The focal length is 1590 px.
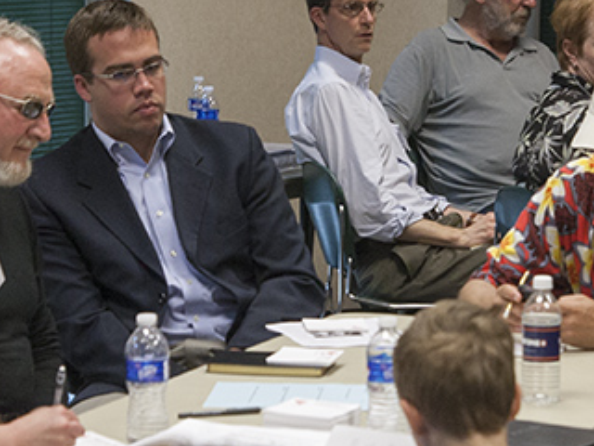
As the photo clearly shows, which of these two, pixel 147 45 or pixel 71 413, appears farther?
pixel 147 45

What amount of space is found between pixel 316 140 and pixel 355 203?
36cm

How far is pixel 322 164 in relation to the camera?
5.71 metres

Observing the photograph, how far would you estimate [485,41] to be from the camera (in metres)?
6.49

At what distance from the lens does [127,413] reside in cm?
313

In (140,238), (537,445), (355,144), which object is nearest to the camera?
(537,445)

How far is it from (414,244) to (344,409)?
2606 millimetres

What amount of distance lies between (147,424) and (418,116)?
11.6 ft

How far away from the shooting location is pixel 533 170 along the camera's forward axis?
537 centimetres

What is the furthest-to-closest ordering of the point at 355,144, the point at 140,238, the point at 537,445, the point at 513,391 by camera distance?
the point at 355,144 > the point at 140,238 > the point at 537,445 > the point at 513,391

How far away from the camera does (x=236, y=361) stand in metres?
3.51

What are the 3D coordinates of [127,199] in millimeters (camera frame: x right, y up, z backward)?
(-450, 61, -4253)

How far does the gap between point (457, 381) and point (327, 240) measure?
2996 millimetres

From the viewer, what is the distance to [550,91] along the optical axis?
5.53 metres

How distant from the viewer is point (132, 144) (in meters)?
4.36

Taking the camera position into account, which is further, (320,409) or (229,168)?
(229,168)

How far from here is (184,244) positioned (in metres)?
4.34

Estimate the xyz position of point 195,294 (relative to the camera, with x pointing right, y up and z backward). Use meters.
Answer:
(-0.27, -0.19, -4.33)

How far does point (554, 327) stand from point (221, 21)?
3963 mm

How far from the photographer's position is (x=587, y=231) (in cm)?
380

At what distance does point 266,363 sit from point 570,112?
2262 millimetres

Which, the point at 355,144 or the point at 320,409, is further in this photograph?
the point at 355,144

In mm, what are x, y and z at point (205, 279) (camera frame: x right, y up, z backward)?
(-250, -155, -4359)
